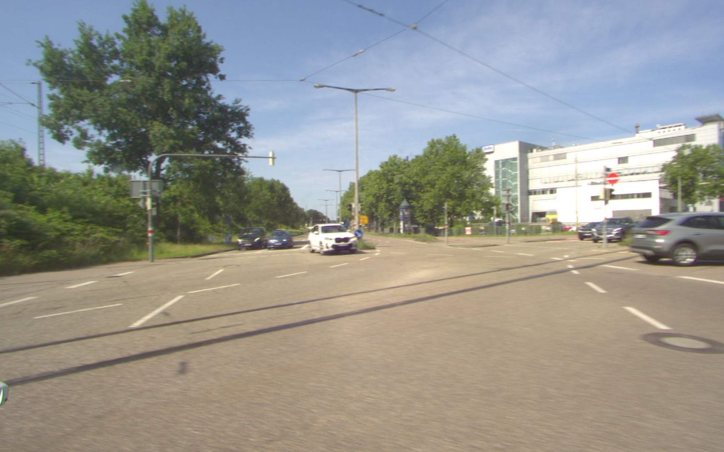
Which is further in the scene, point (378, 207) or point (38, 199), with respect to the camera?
point (378, 207)

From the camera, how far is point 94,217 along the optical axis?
2292 centimetres

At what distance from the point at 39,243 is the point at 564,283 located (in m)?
19.8

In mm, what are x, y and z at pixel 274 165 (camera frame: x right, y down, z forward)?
(-5453, -3638, 25039)

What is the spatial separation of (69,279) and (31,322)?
797cm

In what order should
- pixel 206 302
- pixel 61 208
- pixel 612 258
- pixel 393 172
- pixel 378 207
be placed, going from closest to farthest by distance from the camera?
pixel 206 302 < pixel 612 258 < pixel 61 208 < pixel 393 172 < pixel 378 207

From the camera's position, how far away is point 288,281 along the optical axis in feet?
36.4

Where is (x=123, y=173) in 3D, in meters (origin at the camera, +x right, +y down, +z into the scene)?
(-22.77, -4.83, 38.60)

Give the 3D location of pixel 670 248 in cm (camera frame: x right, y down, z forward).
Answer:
(952, 67, 1236)

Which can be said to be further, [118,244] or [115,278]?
[118,244]

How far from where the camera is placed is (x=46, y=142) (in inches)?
1430

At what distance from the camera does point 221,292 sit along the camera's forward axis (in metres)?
9.52

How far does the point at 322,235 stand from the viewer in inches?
861

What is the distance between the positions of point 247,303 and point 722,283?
418 inches

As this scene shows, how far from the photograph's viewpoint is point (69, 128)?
3349cm

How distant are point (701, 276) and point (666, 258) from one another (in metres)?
2.75

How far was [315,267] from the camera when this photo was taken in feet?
48.4

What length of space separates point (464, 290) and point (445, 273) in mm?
3101

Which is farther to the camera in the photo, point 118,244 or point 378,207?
point 378,207

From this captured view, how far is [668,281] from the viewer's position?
382 inches

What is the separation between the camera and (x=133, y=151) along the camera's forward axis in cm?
3551

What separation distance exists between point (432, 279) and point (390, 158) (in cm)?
5804

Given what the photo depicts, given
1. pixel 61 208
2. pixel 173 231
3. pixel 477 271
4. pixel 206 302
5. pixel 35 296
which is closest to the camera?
pixel 206 302
